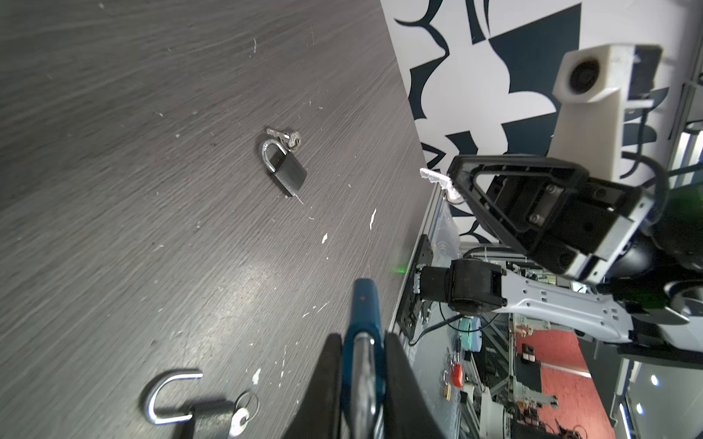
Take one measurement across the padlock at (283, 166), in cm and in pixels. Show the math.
Physical span ≈ 2.8 cm
Edge pixels: (273, 175), (295, 157)
Span in pixels = √((295 − 273)² + (175 − 157)²) = 28 px
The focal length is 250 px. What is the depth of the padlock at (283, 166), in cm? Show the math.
Depth = focal length × physical span ÷ span in pixels = 250 × 2.8 ÷ 28 = 25.0 cm
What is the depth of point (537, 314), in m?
0.399
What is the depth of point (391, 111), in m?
0.455
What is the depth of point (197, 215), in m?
0.177
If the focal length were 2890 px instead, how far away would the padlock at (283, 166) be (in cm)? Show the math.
Depth = focal length × physical span ÷ span in pixels = 2890 × 2.8 ÷ 28 = 289.0 cm
